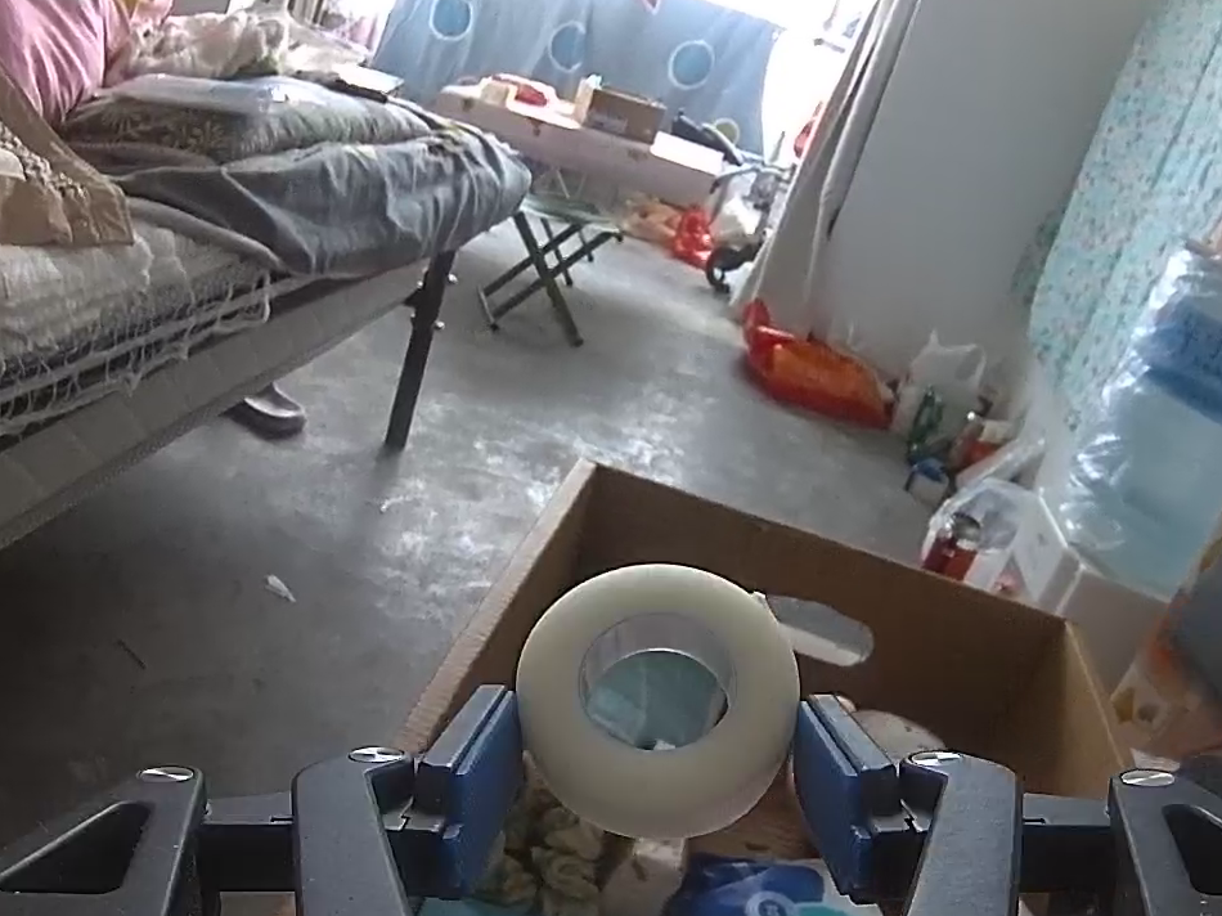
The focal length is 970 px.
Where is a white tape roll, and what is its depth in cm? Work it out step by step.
Position in the image: (693, 787)
Edges: (517, 701), (796, 701)
Size in the image = 796 - 517 = 279 px
Physical size ≈ 4.0 cm
Depth = focal length * physical size / size in the image = 970 * 4.0 / 279 = 13.9 cm
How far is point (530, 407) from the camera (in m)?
1.865
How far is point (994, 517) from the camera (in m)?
1.618
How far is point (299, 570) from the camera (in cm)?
117.6
